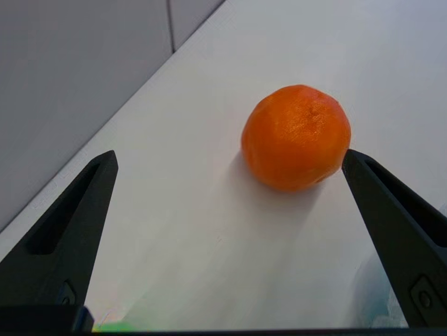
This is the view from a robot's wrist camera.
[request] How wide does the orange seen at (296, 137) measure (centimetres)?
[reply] 7.6 cm.
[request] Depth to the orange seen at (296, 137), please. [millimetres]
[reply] 191 mm.
